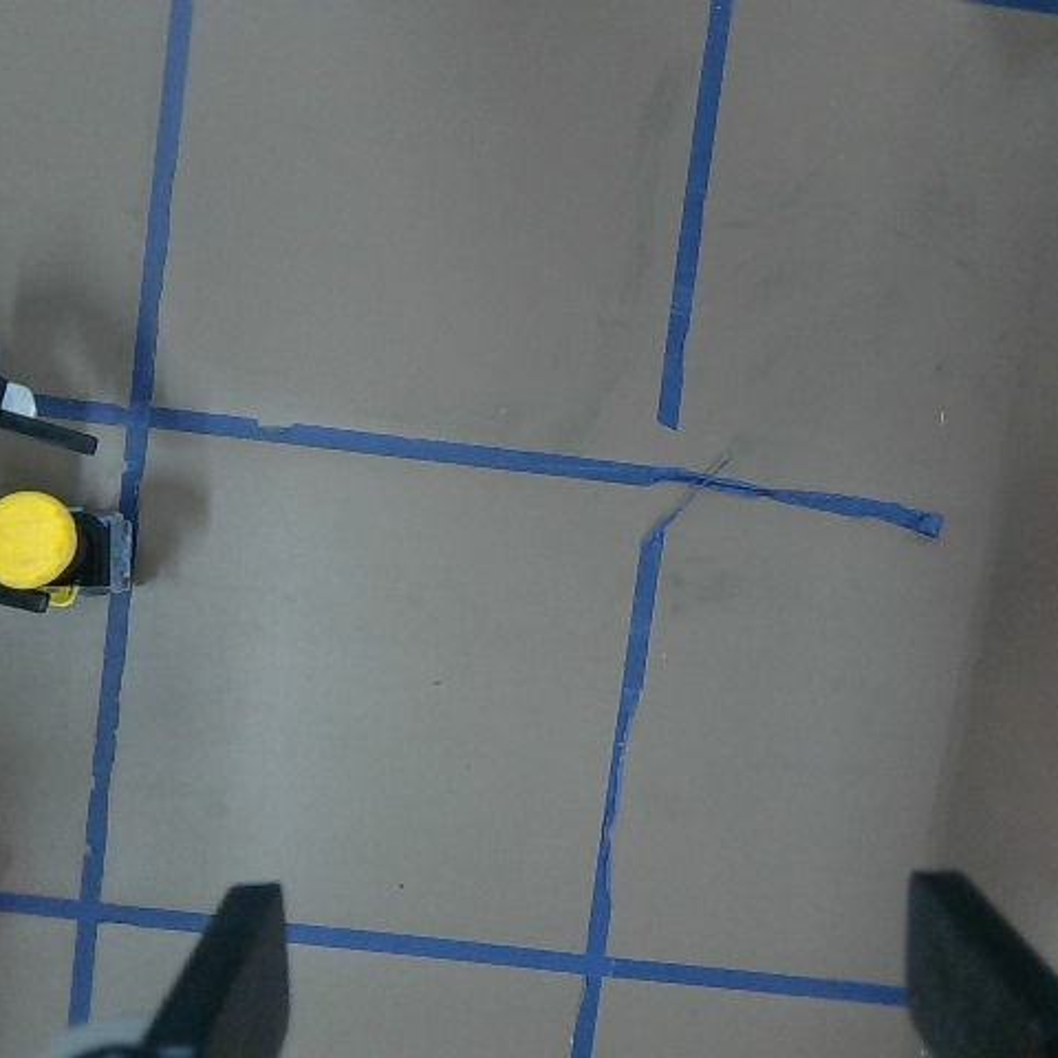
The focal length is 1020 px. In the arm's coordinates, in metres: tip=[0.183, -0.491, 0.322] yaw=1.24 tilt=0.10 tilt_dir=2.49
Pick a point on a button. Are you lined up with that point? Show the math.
Button: at (27, 538)
Spot straight below the gripper: (524, 650)
Offset right in the picture: about -0.197 m
Offset up in the picture: about 0.058 m
Picture right, in the arm's axes = (cos(yaw), sin(yaw)) = (cos(1.24), sin(1.24)) = (0.325, 0.946)
Picture up, in the arm's axes = (-sin(yaw), cos(yaw)) = (-0.946, 0.325)
Move = offset right * picture right + offset up * picture up = -0.197 * (0.325, 0.946) + 0.058 * (-0.946, 0.325) = (-0.119, -0.168) m
Target = tip + move = (0.183, -0.491) + (-0.119, -0.168) = (0.064, -0.659) m
Distance to move = sqrt((-0.119)^2 + (-0.168)^2) = 0.206 m
Lined up (within 0.02 m)? 0.206 >= 0.02, so no
